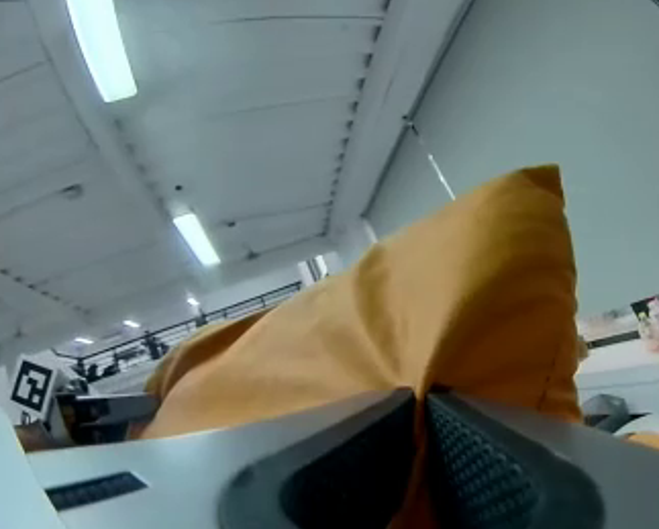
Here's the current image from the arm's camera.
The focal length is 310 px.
1. Quick one: depth of the spot at pixel column 615, row 262? [feet] Leave out the unit.
3.5
2. From this vantage point, how far off is the spot at pixel column 319, row 195? [feet] Leave out the unit.
12.8
3. Need depth of the spot at pixel column 362, row 160 from the camera. [feet] Leave out the unit.
9.6
4. What's the depth of the spot at pixel column 160, row 274 in this frame? [feet] Leave out the unit.
13.3
5. Depth to the spot at pixel column 409, row 5, please. [feet] Leave out the unit.
4.9
6. Guess how far the spot at pixel column 249, row 199 is from the lens. [feet] Leave out the unit.
11.2
7. Estimate depth: the spot at pixel column 270, row 248. [feet] Leave out the unit.
15.4
